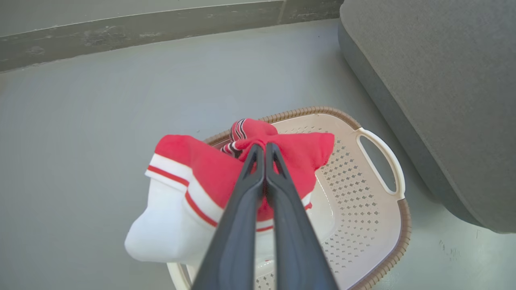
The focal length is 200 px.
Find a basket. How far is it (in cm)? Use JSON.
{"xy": [359, 214], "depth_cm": 31.7}
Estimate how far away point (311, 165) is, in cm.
12.6
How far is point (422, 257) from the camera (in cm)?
37.5
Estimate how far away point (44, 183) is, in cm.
30.8
